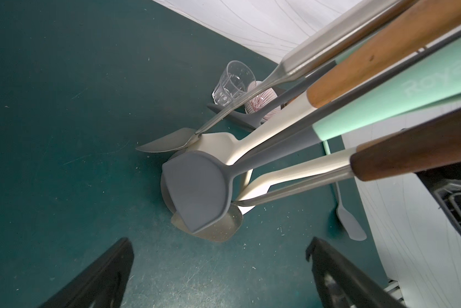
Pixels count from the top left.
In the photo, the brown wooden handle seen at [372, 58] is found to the right of the gripper.
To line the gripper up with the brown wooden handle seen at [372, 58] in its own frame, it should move 7.4cm to the right and 8.2cm up.
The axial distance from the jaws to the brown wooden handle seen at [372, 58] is 3.6cm.
